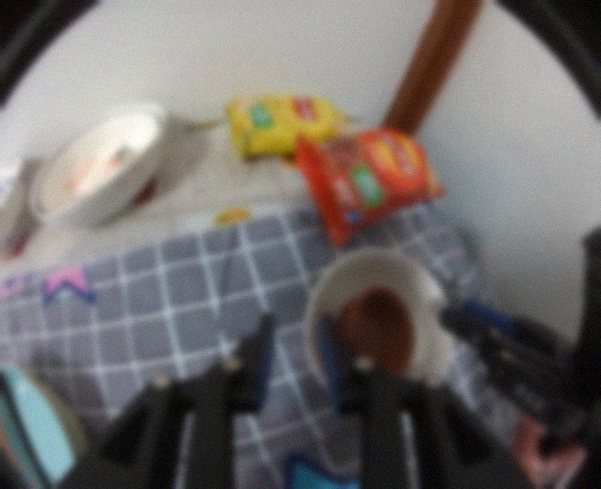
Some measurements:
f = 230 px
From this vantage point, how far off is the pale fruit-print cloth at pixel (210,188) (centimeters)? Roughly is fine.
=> 24 cm.
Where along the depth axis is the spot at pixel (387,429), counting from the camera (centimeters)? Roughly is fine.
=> 5 cm.
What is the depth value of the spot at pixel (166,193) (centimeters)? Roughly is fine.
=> 23 cm.
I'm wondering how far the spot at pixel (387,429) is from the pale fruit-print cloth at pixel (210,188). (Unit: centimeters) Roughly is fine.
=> 26 cm.
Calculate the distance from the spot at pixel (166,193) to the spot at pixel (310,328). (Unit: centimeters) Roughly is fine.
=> 22 cm.
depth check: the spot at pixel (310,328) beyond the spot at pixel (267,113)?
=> No.
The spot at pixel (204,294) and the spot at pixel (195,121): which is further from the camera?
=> The spot at pixel (195,121).
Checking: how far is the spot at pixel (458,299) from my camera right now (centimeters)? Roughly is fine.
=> 22 cm.
